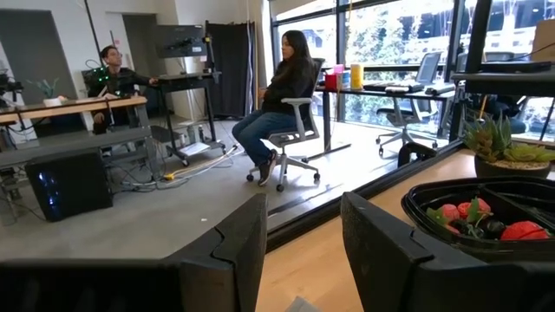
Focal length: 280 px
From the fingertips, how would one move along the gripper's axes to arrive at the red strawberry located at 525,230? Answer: The fingertips need to go 27.5 centimeters right, 13.3 centimeters down and 18.1 centimeters forward.
